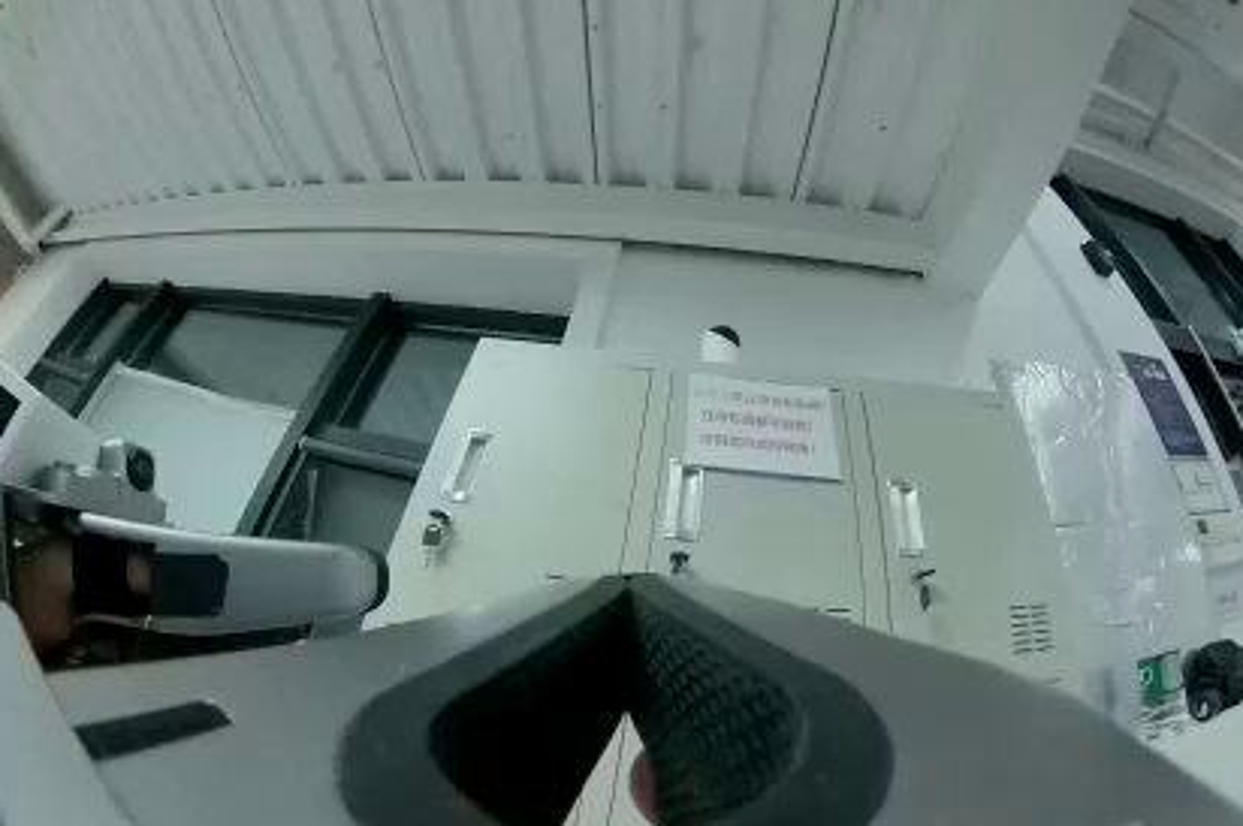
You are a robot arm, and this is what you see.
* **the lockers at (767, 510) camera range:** 21.5 inches
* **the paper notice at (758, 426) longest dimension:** 8.5 inches
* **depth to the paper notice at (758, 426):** 24.4 inches
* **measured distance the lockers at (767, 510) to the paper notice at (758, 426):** 4.8 inches
